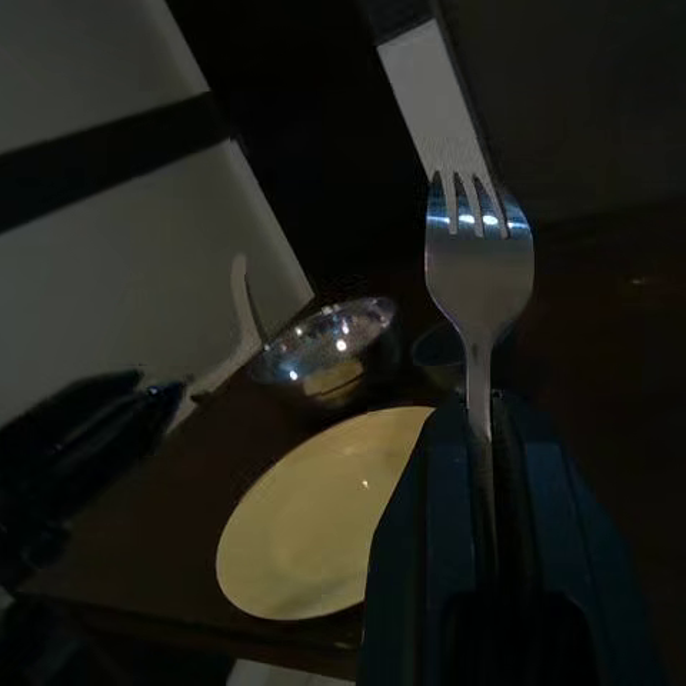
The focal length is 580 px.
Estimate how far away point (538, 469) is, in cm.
7.8
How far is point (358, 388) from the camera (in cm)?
54.2
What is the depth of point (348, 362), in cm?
52.9
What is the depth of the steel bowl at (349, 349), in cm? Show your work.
Physical span ≈ 13.4 cm
Endpoints: (272, 390), (396, 325)
Apparent span = √((396 − 272)² + (390 − 325)²) = 140 px
Depth = focal length × physical span ÷ apparent span = 580 × 13.4 ÷ 140 = 55.5 cm
